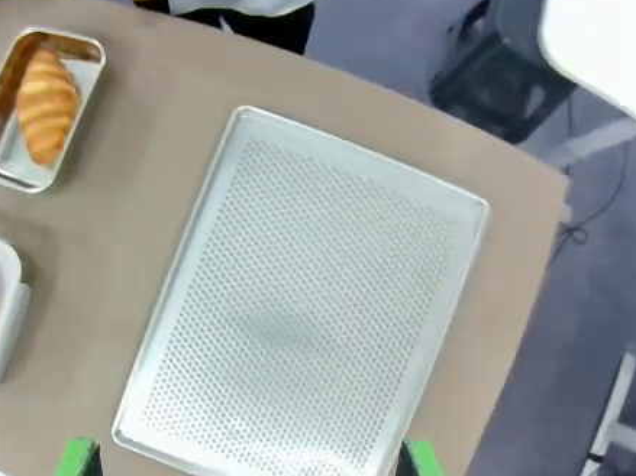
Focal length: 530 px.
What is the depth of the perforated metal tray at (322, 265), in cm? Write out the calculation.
Real span ≈ 30.8 cm
Edge pixels: (170, 269), (429, 370)
Span in the image = √((429 - 170)² + (370 - 269)²) = 278 px
Depth = focal length · real span / span in the image = 530 · 30.8 / 278 = 58.7 cm
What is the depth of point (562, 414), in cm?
142.5
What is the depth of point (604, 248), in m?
1.400
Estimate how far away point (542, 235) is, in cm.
55.6
